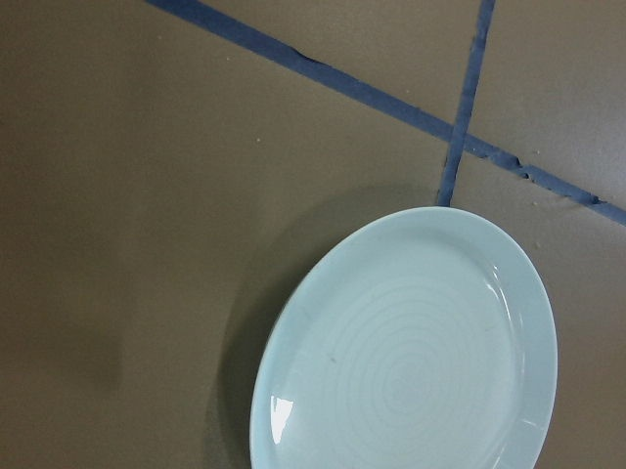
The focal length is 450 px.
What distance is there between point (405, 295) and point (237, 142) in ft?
0.377

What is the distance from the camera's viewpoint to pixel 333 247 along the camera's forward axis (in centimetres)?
21.9

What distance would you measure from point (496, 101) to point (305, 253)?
148mm

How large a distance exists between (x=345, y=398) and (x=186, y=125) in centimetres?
14.7

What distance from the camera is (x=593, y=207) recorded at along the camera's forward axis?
1.006 ft

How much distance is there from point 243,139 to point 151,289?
0.074 meters

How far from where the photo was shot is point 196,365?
0.193 meters

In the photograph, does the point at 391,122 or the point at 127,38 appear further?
the point at 391,122

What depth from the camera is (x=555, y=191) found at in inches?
11.36

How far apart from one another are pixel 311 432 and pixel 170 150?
0.469 ft

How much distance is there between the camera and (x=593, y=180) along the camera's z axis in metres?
0.305

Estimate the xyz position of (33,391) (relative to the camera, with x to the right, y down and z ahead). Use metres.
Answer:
(-0.103, 0.057, 0.167)

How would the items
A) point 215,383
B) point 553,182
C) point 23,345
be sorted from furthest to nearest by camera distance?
point 553,182, point 215,383, point 23,345

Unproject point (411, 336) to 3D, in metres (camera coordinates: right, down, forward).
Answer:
(0.052, 0.053, 0.240)

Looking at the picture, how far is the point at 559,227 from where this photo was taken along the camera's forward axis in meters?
0.293

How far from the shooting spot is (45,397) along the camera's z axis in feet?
0.555

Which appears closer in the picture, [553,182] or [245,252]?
[245,252]

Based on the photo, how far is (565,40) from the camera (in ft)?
0.939

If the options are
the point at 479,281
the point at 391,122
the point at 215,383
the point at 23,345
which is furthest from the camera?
the point at 479,281

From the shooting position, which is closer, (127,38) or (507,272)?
(127,38)

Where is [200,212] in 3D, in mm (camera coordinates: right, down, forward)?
(-48, -10, 191)

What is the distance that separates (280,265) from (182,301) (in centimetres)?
4.6

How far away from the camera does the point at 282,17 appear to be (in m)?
0.203
